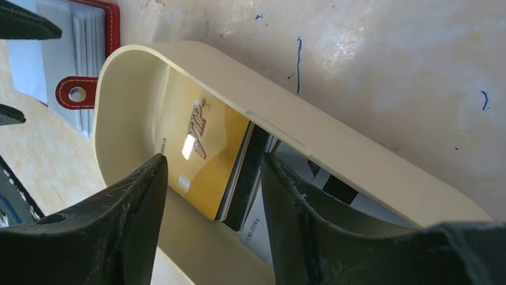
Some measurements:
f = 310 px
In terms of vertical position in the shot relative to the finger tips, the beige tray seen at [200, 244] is further down.
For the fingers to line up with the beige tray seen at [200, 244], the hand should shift 0.8 centimetres to the left.
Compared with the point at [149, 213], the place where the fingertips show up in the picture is higher.
